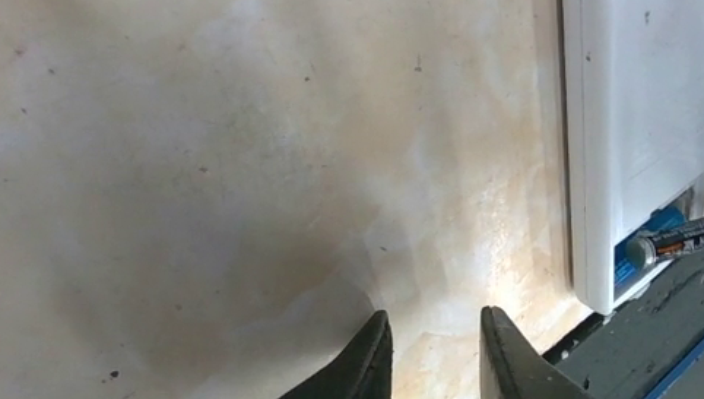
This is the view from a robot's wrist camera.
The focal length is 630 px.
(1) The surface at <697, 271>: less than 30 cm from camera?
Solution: Yes
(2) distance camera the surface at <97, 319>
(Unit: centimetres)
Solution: 11.2 cm
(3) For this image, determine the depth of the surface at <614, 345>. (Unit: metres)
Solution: 0.221 m
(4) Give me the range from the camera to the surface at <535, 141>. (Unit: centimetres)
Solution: 16.1 cm
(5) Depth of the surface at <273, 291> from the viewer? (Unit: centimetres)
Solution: 13.1 cm
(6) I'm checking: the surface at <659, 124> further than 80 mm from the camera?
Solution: Yes
